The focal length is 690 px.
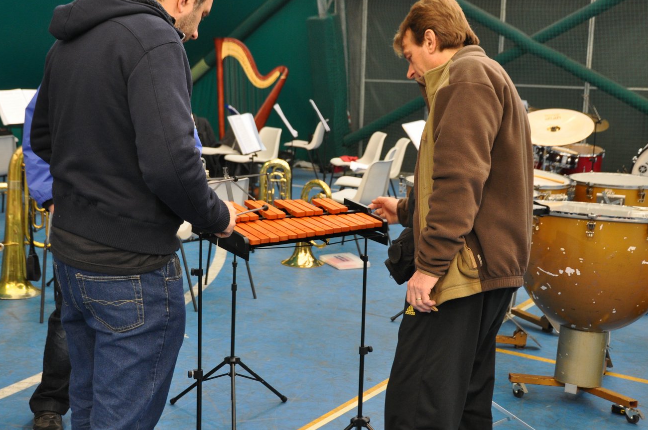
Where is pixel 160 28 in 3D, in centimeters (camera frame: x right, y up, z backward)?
(-43, 49, -179)

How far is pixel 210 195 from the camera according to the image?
192cm

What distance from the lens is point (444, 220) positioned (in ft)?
6.82

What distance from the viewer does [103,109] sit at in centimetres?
177

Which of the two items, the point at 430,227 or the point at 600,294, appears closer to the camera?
the point at 430,227

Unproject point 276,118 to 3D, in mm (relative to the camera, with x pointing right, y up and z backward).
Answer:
(-918, 1847, -13117)

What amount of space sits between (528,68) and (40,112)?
10.8 m

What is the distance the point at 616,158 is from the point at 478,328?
10.1 m

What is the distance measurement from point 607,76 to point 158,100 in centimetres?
1095

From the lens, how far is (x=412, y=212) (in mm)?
2447

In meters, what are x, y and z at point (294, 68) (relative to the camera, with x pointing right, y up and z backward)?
(-0.54, 2.71, -12.64)

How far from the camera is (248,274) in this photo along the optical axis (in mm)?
5234

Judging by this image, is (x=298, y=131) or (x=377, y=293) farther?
(x=298, y=131)

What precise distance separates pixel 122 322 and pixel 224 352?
2.35 metres

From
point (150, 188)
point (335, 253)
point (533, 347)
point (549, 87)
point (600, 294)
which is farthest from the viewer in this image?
point (549, 87)

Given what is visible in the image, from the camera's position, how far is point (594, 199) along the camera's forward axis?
487cm

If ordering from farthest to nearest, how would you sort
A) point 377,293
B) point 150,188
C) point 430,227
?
point 377,293, point 430,227, point 150,188

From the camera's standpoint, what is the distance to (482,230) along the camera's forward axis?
2.15 meters

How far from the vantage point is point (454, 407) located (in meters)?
2.19

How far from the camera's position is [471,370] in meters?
2.30

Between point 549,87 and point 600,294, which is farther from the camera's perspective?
point 549,87

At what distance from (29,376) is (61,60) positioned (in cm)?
247

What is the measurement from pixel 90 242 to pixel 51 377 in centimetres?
159
